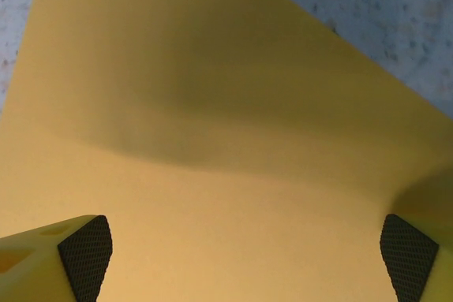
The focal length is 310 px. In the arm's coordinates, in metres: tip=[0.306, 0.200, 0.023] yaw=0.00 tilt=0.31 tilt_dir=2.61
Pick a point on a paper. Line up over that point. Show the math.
Paper: at (224, 160)
Spot straight below the gripper: (257, 202)
Error right in the image ≈ -0.011 m
Error up in the image ≈ 0.015 m
Image right, in the arm's axes = (cos(yaw), sin(yaw)) = (cos(0.00), sin(0.00)) = (1.000, 0.000)
Image up, in the arm's axes = (-sin(yaw), cos(yaw)) = (0.000, 1.000)
Move = error right · image right + error up · image up = -0.011 · (1.000, 0.000) + 0.015 · (0.000, 1.000) = (-0.011, 0.015) m
Target = tip + move = (0.306, 0.200) + (-0.011, 0.015) = (0.295, 0.215) m
Length of the move = √((-0.011)² + 0.015²) = 0.019 m
Already lined up (within 0.02 m)? 0.019 < 0.02, so yes
